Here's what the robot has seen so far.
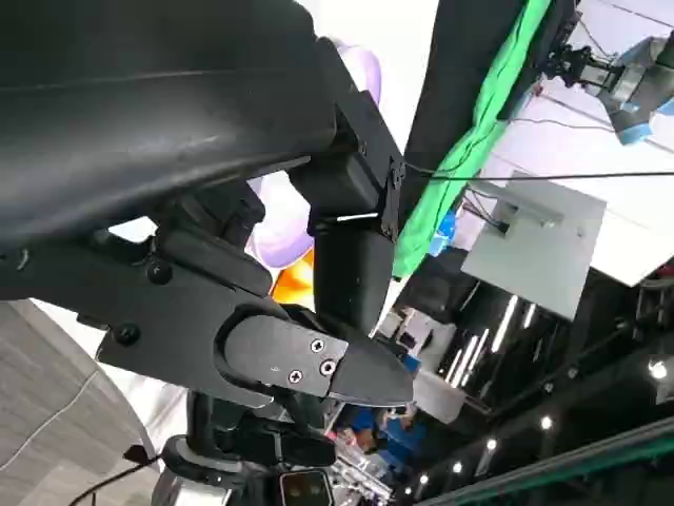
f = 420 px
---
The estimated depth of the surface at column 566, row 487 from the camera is 3.08 metres.
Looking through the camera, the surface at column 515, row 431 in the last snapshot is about 4.14 metres away.
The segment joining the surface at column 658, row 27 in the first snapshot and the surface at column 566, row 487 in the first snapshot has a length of 3.10 metres.
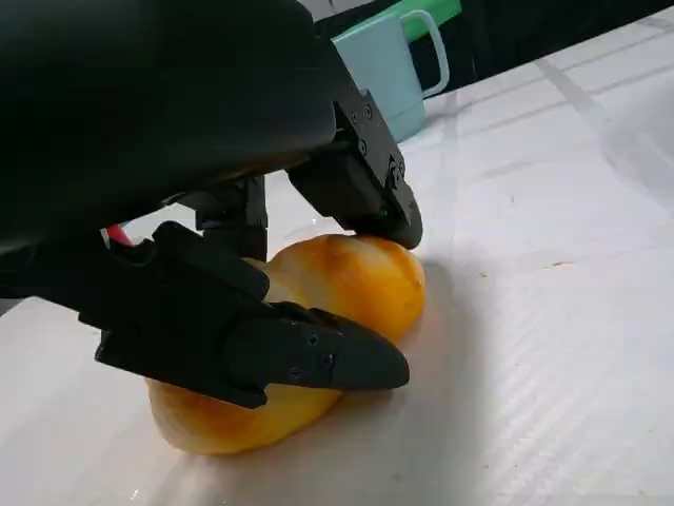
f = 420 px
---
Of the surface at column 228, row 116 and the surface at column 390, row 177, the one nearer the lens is the surface at column 228, row 116.
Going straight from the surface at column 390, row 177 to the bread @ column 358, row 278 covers 0.04 metres.
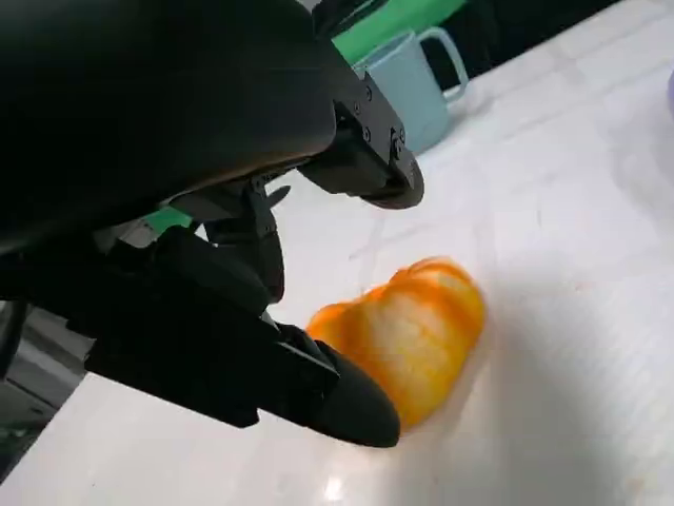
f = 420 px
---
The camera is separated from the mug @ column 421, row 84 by 0.38 metres.
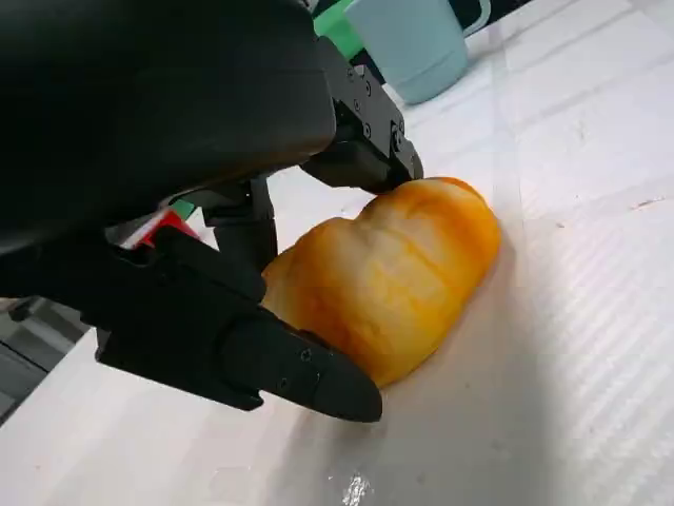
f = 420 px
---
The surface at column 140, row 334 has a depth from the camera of 0.08 metres.
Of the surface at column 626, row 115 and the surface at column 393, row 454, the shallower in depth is the surface at column 393, row 454.
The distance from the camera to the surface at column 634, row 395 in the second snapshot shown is 0.10 metres.
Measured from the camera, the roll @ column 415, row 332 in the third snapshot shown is 0.18 metres away.
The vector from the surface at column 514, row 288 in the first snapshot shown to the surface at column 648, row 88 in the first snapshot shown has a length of 0.57 metres.
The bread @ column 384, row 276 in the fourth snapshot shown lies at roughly 0.13 metres from the camera.
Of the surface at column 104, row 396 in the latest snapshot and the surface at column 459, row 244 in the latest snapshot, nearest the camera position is the surface at column 459, row 244 in the latest snapshot.
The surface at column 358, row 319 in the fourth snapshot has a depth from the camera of 0.13 metres.
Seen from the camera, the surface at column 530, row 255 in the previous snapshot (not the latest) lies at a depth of 0.23 metres.
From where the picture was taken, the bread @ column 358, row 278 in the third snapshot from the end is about 0.13 metres away.
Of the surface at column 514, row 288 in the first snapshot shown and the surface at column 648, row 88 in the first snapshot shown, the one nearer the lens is the surface at column 648, row 88 in the first snapshot shown.
